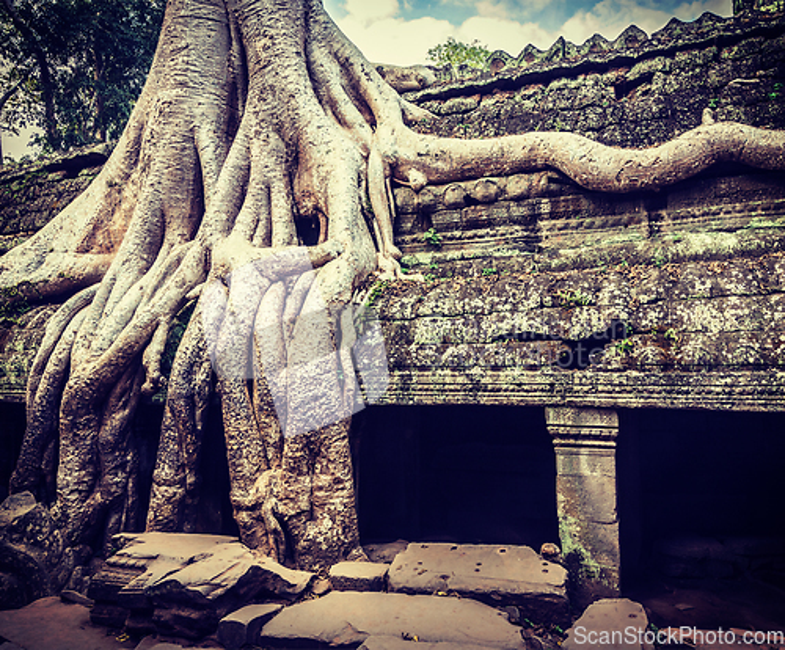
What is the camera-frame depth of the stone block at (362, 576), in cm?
316.4
